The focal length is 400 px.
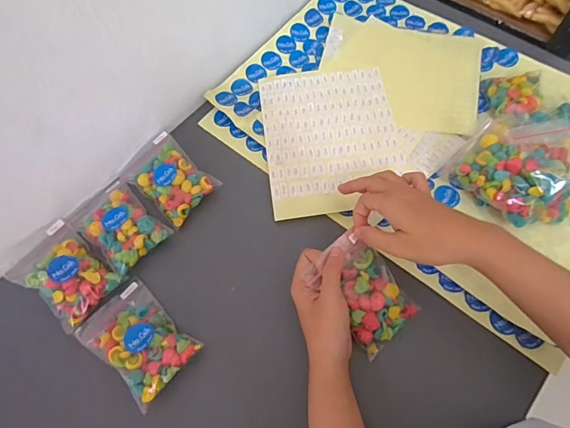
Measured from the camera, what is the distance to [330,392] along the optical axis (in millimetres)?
336

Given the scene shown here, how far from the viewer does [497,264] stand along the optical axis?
0.303 m

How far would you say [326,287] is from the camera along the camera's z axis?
0.356 meters

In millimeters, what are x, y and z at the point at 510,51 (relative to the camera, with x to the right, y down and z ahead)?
(301, -217, 517)

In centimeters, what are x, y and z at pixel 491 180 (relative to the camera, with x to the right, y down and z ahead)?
(21.5, -3.5, 40.7)

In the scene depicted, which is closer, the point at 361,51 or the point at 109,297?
the point at 109,297

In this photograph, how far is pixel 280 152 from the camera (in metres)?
0.481

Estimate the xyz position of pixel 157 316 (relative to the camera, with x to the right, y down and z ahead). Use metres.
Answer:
(-0.130, 0.104, 0.409)

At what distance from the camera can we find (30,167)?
400 mm

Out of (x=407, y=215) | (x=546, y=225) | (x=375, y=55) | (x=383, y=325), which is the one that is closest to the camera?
(x=407, y=215)

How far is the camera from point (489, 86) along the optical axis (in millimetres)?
495

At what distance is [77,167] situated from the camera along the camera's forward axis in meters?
0.436

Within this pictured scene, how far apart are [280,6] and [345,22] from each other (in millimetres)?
94

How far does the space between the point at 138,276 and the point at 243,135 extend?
21.2 centimetres

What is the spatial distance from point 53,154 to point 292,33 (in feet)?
1.154

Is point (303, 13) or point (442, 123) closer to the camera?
point (442, 123)

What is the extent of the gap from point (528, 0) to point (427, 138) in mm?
313

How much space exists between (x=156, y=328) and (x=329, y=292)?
0.179 metres

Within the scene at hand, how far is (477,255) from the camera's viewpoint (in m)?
0.308

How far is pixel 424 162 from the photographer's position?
46.5 centimetres

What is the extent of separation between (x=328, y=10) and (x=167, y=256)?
1.380ft

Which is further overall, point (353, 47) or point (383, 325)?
point (353, 47)

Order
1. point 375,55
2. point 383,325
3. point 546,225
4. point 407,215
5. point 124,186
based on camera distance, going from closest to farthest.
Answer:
point 407,215 → point 383,325 → point 546,225 → point 124,186 → point 375,55
